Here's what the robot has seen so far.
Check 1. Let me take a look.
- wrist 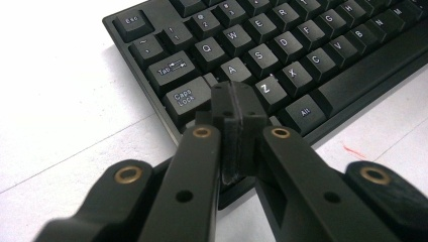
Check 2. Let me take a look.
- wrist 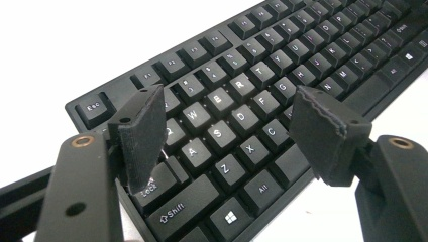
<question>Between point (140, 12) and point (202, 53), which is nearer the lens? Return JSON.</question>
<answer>{"value": "point (202, 53)"}</answer>
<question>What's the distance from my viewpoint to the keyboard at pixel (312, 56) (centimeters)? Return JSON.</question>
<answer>{"value_cm": 17.1}</answer>
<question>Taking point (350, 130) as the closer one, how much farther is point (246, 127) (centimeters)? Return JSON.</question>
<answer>{"value_cm": 6.2}</answer>
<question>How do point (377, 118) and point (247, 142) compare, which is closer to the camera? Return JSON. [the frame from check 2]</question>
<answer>{"value": "point (247, 142)"}</answer>
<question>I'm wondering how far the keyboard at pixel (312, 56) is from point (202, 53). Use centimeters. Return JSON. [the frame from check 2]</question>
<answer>{"value_cm": 8.7}</answer>
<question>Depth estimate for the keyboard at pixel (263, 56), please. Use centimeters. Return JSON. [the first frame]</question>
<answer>{"value_cm": 12.3}</answer>
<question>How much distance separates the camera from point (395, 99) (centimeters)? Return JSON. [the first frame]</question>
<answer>{"value_cm": 13.9}</answer>
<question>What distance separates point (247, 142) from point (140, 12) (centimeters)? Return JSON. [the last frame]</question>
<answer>{"value_cm": 15.3}</answer>
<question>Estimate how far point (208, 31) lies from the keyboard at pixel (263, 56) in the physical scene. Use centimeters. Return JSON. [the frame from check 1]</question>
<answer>{"value_cm": 3.5}</answer>
